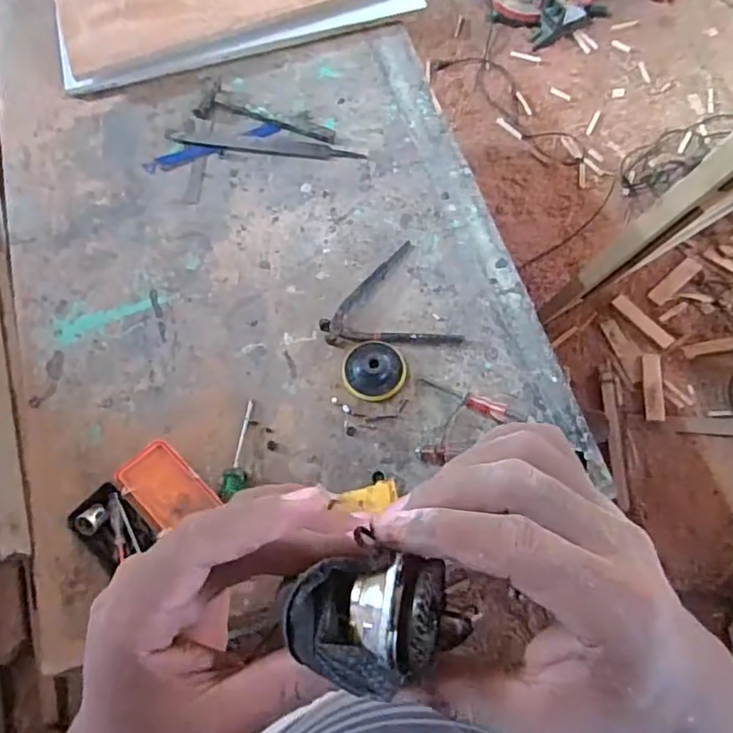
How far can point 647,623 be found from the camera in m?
0.20

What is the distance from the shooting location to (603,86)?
222.7 cm

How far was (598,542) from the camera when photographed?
0.21m

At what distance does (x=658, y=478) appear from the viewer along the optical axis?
5.003 feet

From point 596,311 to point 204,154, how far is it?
123.5 cm

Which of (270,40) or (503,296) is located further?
(270,40)

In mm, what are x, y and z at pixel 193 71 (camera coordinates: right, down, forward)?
(-339, -577, 1151)

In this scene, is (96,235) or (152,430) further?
(96,235)

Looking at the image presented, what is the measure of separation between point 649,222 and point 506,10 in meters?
1.66

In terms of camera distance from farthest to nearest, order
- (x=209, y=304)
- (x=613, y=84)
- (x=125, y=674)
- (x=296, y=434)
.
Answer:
(x=613, y=84), (x=209, y=304), (x=296, y=434), (x=125, y=674)

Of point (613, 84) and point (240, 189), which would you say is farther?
point (613, 84)

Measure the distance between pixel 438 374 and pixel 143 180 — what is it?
0.64 m

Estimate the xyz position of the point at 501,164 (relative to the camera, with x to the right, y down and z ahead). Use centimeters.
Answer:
(48.2, -72.0, 207.7)

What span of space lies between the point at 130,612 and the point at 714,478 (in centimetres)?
168.6

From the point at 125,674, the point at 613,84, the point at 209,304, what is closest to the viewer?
the point at 125,674

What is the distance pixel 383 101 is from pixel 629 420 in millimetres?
1065

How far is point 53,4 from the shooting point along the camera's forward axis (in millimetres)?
1227

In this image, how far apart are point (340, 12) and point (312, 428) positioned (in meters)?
0.86

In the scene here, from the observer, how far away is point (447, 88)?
87.53 inches

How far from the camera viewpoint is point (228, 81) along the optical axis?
114.3 cm

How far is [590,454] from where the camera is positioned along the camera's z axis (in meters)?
0.82

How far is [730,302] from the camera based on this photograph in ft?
5.88

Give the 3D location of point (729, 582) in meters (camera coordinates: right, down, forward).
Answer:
(0.850, 0.506, 1.344)
